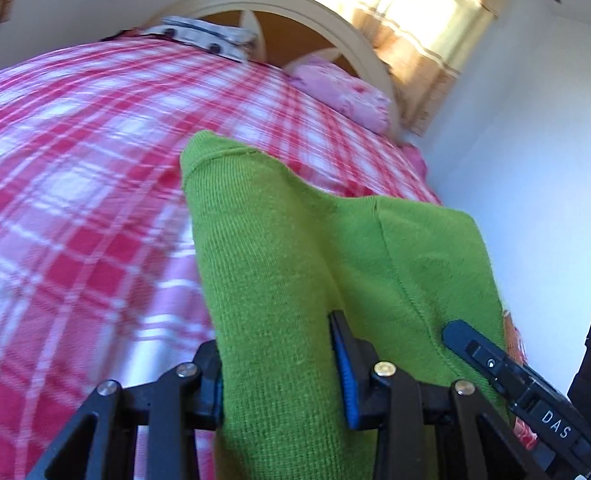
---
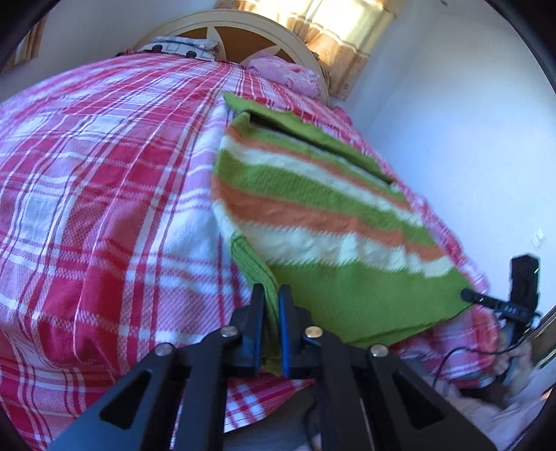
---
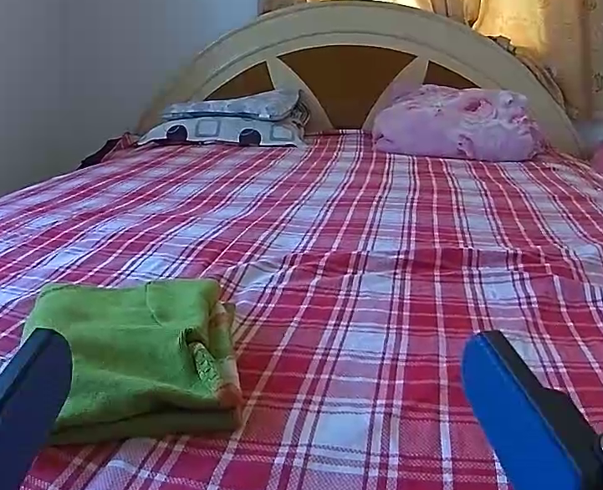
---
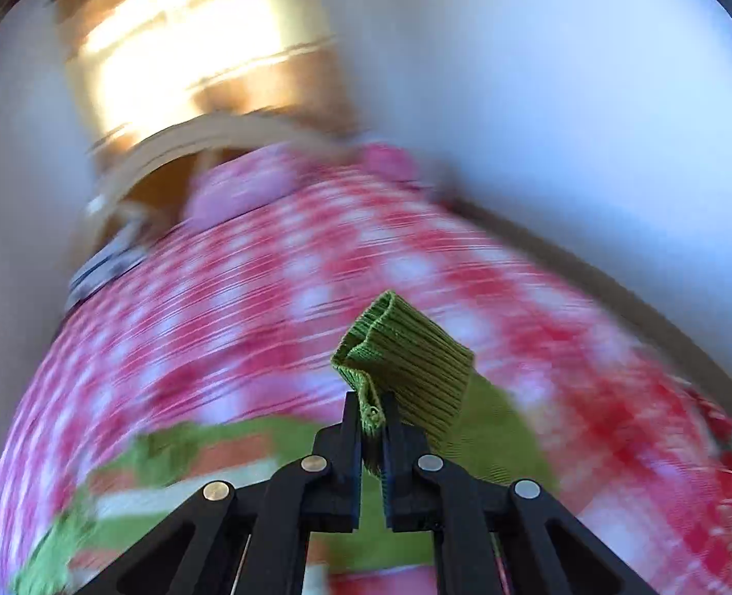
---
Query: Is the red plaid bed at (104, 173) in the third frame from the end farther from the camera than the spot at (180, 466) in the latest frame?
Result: nope
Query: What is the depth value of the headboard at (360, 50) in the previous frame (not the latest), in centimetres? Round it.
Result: 195 centimeters
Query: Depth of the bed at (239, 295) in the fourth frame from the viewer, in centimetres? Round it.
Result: 62 centimeters
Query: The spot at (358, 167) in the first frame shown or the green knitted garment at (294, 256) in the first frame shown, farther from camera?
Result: the spot at (358, 167) in the first frame shown
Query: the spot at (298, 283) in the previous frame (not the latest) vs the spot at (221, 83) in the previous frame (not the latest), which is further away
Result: the spot at (221, 83) in the previous frame (not the latest)
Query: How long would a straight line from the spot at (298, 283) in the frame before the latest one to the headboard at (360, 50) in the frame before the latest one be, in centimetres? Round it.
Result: 153 centimeters
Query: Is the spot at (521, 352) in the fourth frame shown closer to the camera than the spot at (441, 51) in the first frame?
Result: yep
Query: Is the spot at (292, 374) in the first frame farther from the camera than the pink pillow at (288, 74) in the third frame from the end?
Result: nope
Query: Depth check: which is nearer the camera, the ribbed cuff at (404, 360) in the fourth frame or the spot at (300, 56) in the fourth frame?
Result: the ribbed cuff at (404, 360) in the fourth frame
